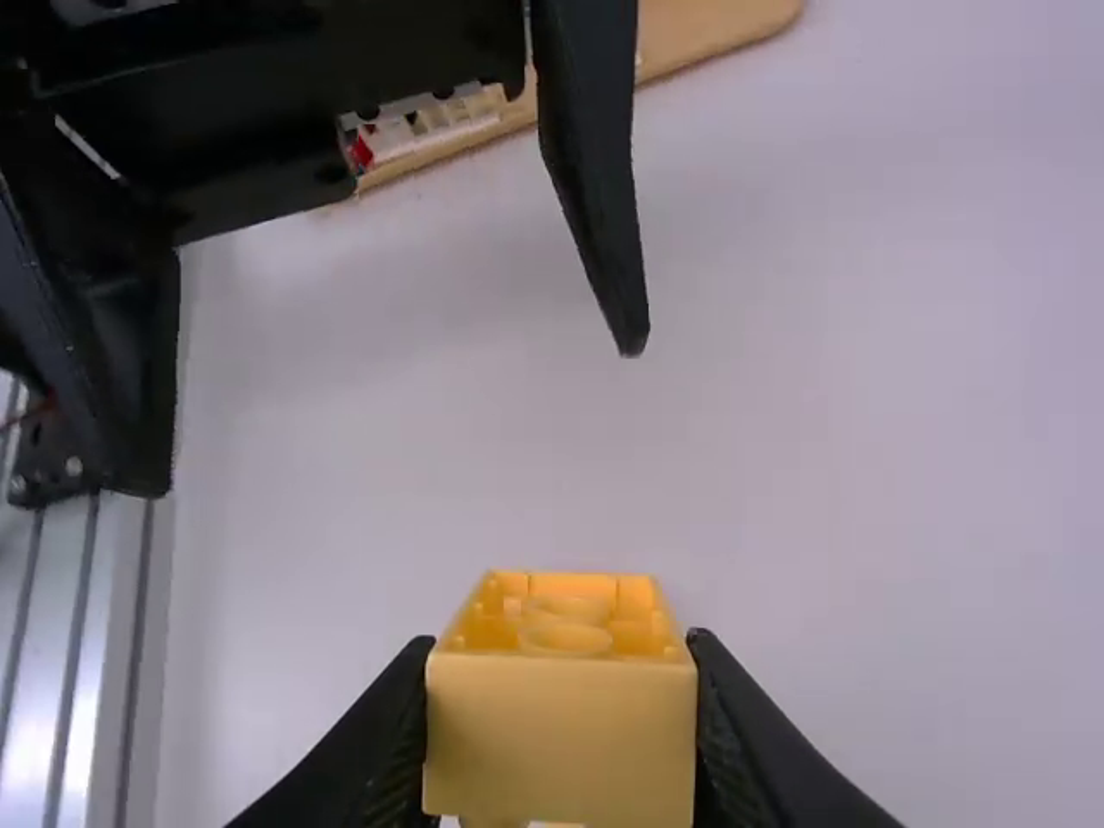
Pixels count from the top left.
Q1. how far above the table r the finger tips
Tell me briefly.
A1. I'd estimate 8.8 in.

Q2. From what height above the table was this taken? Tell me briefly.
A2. The camera is at 12.6 in.

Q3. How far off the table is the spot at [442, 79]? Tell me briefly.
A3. It's 8.6 in up.

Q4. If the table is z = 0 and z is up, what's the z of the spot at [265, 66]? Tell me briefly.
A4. It's 9.4 in up.

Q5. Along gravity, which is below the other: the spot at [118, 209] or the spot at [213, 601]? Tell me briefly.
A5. It's the spot at [213, 601].

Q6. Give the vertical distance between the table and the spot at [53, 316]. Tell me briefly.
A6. Its height is 9.9 in.

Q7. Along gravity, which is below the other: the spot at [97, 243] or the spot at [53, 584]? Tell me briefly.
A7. The spot at [53, 584] is lower.

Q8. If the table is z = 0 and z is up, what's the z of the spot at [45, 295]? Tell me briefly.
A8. Its height is 10.0 in.

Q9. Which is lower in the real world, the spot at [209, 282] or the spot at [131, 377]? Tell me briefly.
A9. The spot at [209, 282] is lower.

